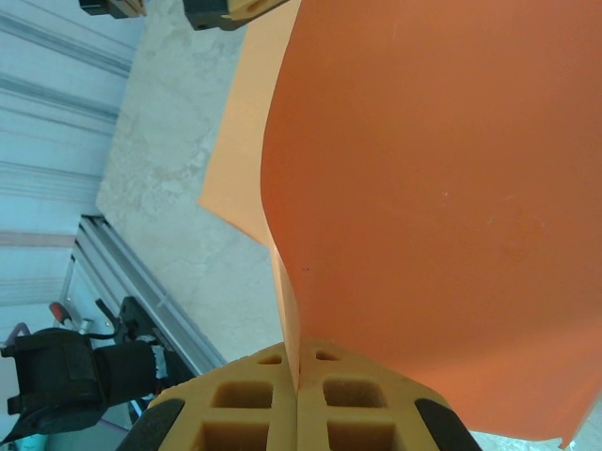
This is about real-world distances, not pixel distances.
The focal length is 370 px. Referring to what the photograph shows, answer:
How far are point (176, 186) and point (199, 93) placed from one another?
0.361 feet

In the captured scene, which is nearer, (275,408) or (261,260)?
(275,408)

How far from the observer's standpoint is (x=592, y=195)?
0.593ft

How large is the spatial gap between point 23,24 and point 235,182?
367 millimetres

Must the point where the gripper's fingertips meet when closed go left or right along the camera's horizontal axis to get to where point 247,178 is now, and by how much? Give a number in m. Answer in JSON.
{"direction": "left", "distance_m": 0.049}

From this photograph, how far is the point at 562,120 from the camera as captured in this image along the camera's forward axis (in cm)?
18.8

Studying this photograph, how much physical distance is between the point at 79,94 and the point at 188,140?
24.2 centimetres

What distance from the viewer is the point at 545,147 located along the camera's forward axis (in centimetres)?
19.2

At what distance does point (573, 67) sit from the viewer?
18.5 cm

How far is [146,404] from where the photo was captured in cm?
41.1

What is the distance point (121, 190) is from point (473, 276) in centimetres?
48.4

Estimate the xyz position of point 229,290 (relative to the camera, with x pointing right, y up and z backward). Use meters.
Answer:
(-0.068, -0.066, -0.363)

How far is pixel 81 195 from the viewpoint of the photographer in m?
0.605

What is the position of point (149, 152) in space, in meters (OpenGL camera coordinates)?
(-0.196, 0.093, -0.484)

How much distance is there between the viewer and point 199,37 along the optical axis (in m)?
0.425

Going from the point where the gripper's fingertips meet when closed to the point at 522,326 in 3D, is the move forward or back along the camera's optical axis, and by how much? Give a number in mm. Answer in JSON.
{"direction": "forward", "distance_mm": 100}

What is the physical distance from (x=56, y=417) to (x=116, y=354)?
0.256ft

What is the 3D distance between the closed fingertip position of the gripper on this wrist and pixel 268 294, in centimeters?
23.7

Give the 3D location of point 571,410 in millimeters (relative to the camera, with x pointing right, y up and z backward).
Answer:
(141, -97, -190)

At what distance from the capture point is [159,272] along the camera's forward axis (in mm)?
451

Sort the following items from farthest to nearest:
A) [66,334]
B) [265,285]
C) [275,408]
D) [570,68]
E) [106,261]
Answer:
[106,261]
[66,334]
[265,285]
[570,68]
[275,408]

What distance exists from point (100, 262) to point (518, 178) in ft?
1.852

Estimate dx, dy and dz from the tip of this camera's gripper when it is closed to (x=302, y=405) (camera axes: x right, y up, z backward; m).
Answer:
(0.000, 0.003, 0.031)

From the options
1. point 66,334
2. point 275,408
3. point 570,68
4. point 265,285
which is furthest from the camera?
point 66,334

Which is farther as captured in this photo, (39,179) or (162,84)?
(39,179)

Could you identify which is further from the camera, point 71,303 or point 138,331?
point 71,303

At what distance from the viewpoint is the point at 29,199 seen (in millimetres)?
560
